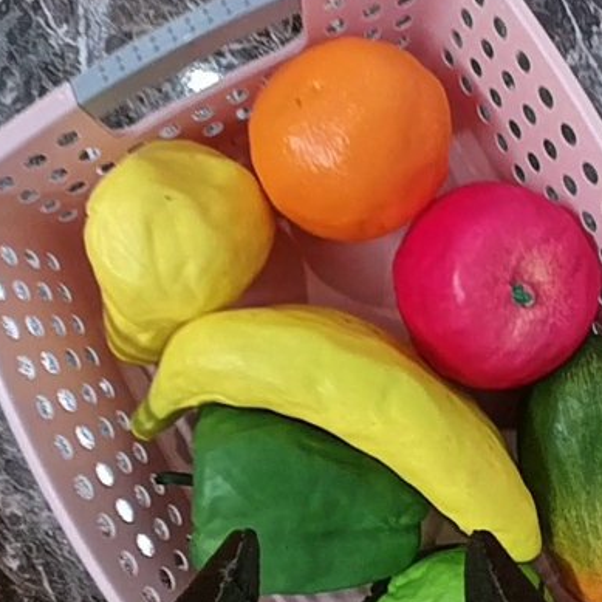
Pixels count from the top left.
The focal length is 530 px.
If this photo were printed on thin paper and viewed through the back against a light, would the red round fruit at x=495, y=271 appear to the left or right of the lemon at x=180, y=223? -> Left
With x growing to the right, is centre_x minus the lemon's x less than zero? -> No
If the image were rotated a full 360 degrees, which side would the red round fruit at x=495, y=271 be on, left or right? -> Right
